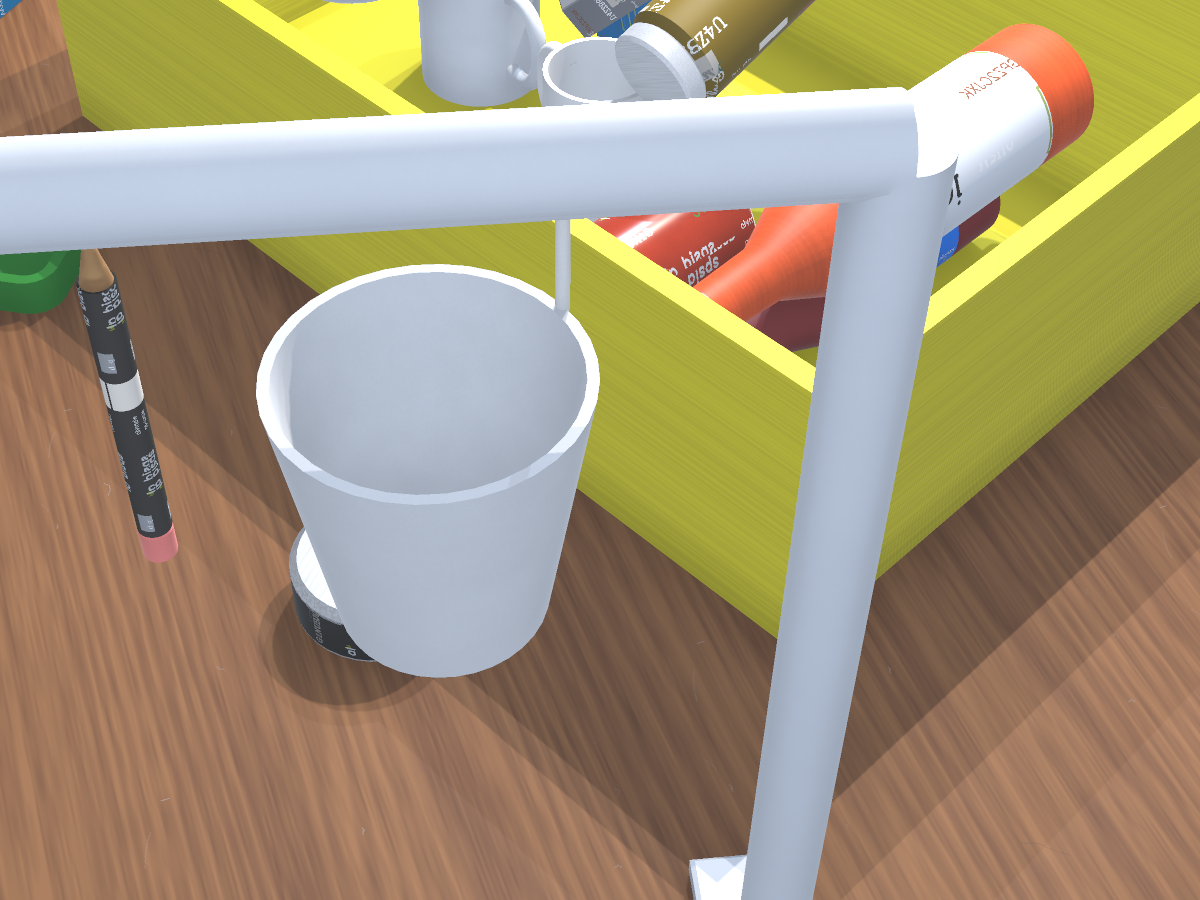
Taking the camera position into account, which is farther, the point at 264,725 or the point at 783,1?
the point at 783,1

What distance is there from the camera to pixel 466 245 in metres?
0.927

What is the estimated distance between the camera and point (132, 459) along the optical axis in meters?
0.472

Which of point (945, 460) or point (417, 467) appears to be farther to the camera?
point (945, 460)

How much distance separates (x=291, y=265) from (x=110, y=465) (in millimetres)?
173

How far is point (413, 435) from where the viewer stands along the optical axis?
49.5 cm

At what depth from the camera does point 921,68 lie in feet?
3.868

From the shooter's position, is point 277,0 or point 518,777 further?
point 277,0

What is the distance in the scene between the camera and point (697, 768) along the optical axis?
856 millimetres

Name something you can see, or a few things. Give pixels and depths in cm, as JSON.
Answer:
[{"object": "pen", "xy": [126, 405], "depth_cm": 45.8}, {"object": "cup", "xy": [433, 424], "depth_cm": 49.4}]

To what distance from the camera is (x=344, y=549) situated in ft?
1.435

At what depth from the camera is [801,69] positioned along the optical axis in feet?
4.040

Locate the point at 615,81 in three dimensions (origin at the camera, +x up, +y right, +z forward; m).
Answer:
(0.221, 0.009, 1.111)

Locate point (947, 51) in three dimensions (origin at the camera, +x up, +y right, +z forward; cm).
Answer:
(24.8, 21.7, 115.6)

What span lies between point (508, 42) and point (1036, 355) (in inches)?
16.55

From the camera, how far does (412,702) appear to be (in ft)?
2.883

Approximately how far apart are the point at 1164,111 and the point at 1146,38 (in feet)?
0.146

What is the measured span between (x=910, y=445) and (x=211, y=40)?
0.442 meters
